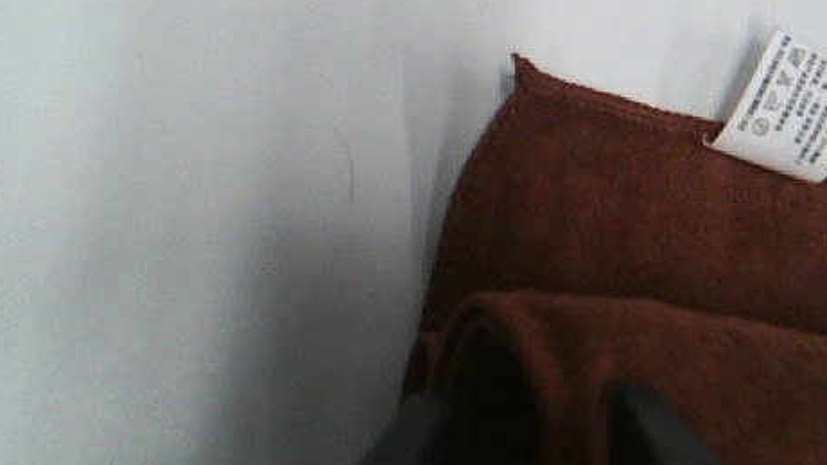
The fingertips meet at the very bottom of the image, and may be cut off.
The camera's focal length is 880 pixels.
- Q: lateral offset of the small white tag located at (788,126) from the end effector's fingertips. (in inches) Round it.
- Right by 2 inches.
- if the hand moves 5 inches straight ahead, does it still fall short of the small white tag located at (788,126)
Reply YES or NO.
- NO.
